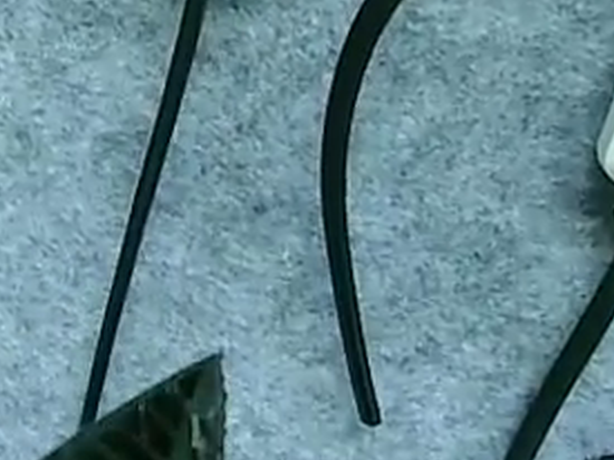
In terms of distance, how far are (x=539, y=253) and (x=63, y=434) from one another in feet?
0.353

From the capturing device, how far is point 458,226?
0.630ft

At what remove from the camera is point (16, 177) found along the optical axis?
204 mm

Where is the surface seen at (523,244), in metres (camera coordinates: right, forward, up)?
(0.041, 0.191, -0.003)

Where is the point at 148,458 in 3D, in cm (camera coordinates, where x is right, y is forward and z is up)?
(-1.7, 11.0, -2.5)

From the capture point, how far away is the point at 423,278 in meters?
0.196

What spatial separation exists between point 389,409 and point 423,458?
1.3 centimetres

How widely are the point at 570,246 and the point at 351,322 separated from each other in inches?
1.70

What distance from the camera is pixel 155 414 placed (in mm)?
116

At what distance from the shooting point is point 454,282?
195 millimetres

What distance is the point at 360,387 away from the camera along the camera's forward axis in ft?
0.630

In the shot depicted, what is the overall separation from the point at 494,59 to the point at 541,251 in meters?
0.037

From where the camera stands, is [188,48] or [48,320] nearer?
[188,48]

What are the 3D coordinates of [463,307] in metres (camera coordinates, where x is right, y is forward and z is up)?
(0.030, 0.196, -0.015)

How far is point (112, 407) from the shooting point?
0.696ft

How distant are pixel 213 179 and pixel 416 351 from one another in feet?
0.173

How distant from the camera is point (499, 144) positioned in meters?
0.187

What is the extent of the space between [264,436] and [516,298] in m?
0.060

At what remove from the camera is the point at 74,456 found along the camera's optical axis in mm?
106
